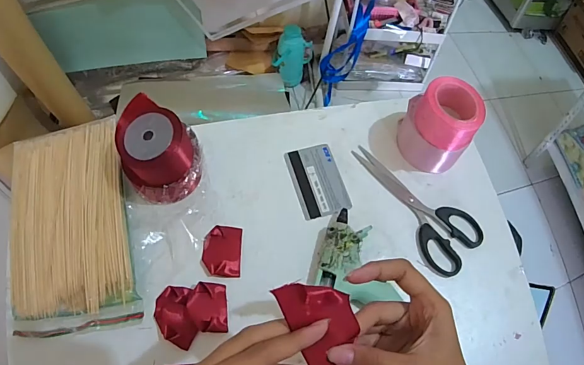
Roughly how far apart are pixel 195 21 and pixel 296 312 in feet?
3.19

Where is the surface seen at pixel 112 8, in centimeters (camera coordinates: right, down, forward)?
(-47.1, -45.2, 86.9)

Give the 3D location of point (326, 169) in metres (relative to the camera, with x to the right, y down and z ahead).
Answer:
(0.039, -0.014, 0.436)

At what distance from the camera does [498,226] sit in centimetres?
41.1

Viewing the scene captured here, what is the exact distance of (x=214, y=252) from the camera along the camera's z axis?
381mm

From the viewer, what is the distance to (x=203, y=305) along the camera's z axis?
0.35 meters

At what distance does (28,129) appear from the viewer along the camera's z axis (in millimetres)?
966

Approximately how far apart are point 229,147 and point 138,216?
0.427 ft

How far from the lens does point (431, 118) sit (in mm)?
380

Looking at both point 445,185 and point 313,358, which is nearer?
point 313,358

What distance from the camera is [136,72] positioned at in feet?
4.10

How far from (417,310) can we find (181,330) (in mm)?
215

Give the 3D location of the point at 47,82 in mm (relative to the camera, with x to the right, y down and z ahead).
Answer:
(-679, -270, 899)

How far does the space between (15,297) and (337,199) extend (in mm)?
368

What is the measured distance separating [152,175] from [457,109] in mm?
328

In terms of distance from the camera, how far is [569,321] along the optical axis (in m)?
0.97

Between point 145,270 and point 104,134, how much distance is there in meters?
0.17

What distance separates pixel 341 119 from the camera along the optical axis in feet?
1.54

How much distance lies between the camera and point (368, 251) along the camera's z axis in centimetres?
39.5
